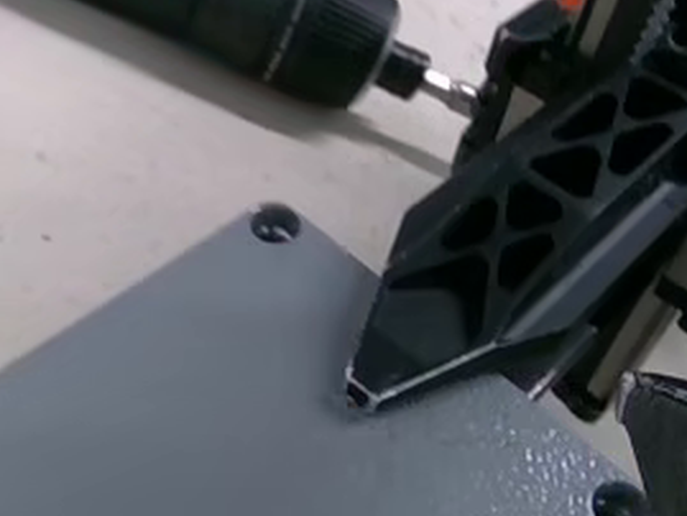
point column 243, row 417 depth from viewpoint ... 12 cm
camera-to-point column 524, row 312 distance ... 13 cm
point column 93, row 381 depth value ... 12 cm
